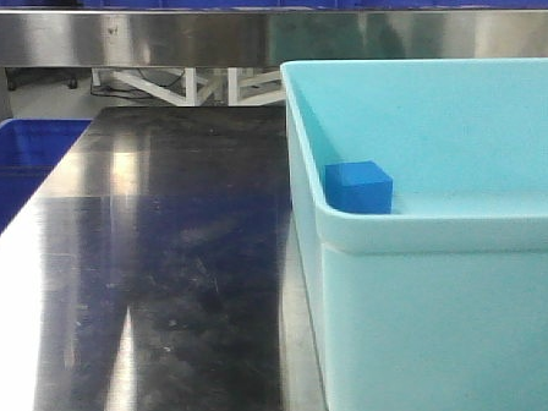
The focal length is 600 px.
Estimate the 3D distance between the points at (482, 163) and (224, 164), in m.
0.33
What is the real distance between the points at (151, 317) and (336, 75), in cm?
20.9
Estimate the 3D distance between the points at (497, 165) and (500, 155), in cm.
0.8
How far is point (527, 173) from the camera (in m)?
0.45
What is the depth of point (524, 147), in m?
0.44
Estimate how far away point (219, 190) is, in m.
0.70
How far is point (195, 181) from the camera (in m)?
0.70
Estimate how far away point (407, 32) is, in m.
0.64
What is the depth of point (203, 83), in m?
3.29
